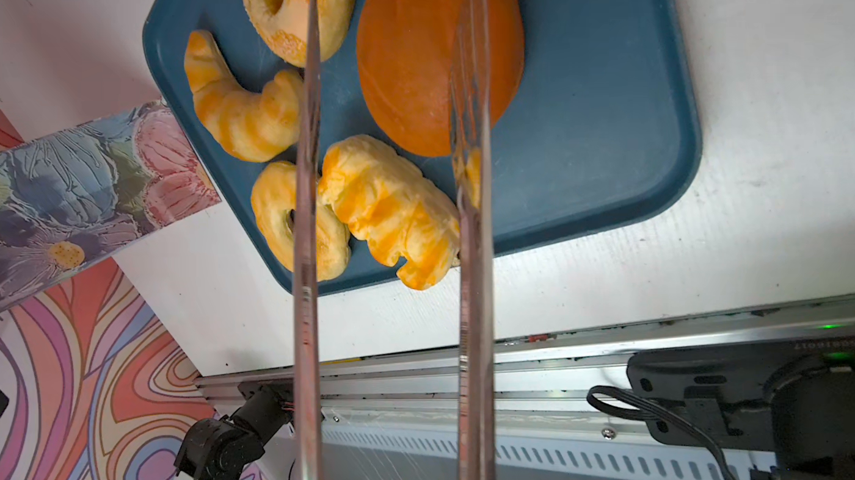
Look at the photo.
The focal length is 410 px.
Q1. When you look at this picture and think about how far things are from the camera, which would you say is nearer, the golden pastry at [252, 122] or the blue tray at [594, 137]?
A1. the blue tray

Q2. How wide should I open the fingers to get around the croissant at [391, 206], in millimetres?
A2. 59 mm

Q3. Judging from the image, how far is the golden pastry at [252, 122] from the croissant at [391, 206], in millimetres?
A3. 128 mm

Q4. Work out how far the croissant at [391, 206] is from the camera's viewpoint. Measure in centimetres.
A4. 27.0 cm

